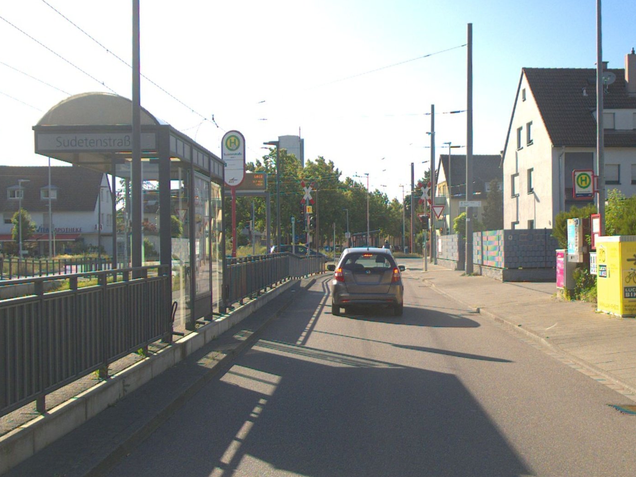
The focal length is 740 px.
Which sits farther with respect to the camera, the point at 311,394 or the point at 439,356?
the point at 439,356

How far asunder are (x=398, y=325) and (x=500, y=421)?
325 inches

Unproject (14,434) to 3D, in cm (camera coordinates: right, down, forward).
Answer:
(-200, 123, 503)

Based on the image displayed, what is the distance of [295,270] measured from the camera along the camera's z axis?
3010 centimetres

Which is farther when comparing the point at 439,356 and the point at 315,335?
the point at 315,335

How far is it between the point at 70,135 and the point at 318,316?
8167 mm

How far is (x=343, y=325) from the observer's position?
48.3 feet

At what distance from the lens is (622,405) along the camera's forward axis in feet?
23.9

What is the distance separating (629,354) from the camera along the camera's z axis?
10027mm

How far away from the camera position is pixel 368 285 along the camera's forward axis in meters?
16.3

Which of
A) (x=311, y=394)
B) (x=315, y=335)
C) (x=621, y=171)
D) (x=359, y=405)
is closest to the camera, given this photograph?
(x=359, y=405)

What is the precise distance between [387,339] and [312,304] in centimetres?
751

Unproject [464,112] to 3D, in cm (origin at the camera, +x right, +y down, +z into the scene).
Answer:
(664, -545, 3322)

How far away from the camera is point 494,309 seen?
17.4 metres

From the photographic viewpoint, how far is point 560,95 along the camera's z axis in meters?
43.1

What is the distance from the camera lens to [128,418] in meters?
6.25

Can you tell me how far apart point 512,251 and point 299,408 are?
72.6 ft

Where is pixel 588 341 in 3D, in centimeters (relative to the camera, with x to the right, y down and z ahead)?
(432, 157, 1157)

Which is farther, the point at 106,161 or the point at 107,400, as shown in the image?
the point at 106,161

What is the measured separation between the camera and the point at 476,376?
8.91m

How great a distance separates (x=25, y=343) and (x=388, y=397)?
12.2ft

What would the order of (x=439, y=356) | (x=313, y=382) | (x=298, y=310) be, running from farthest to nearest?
(x=298, y=310) > (x=439, y=356) > (x=313, y=382)

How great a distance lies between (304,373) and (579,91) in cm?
3903
